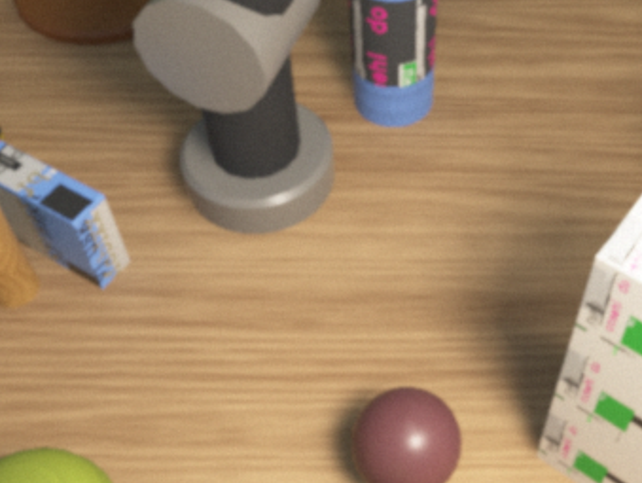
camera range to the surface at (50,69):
27.9 inches
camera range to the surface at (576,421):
17.1 inches
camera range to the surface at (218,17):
18.0 inches
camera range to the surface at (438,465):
17.6 inches
